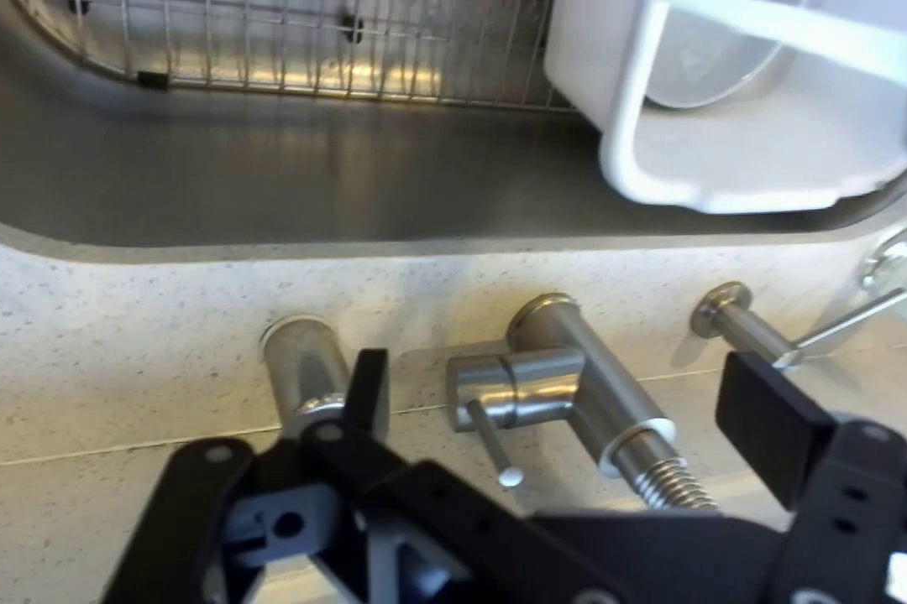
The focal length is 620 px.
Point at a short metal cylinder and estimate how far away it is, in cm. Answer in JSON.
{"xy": [299, 345], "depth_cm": 33.9}
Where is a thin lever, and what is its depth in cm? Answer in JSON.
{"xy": [489, 439], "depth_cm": 32.4}
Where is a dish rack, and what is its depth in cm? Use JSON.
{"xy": [411, 51], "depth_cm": 52.0}
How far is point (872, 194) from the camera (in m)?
0.519
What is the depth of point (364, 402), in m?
0.129
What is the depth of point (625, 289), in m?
0.439
